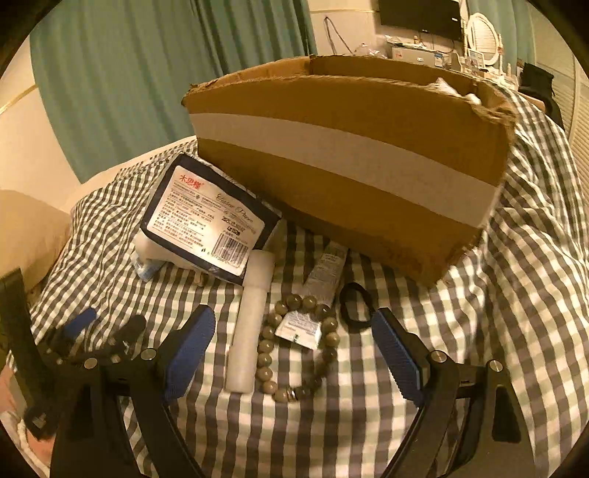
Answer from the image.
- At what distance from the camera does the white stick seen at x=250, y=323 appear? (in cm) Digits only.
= 17.6
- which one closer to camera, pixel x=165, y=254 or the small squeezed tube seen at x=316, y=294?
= small squeezed tube seen at x=316, y=294
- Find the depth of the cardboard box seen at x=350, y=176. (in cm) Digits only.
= 13.4
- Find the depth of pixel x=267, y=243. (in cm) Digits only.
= 20.7
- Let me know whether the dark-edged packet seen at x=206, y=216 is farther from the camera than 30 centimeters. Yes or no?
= No
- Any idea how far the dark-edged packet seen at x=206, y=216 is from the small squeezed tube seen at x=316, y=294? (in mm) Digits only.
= 122
